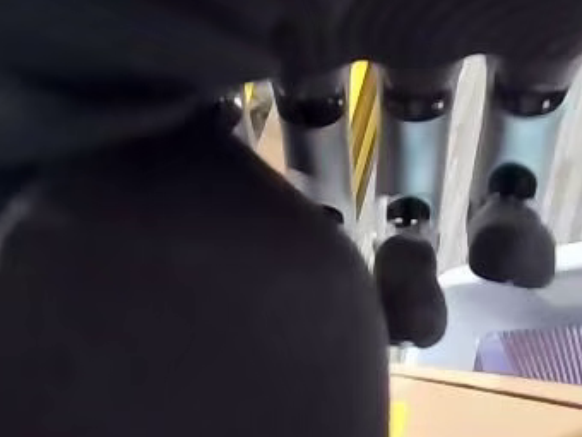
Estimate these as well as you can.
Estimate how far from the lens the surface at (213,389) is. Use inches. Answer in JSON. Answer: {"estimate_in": 2.8}
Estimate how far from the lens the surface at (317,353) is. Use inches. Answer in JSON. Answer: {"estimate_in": 3.1}
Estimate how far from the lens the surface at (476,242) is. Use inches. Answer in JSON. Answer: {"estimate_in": 4.7}
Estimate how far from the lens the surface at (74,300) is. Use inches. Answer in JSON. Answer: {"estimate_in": 2.6}
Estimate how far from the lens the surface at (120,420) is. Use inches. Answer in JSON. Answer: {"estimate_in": 2.5}
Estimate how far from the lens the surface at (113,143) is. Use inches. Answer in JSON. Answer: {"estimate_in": 2.9}
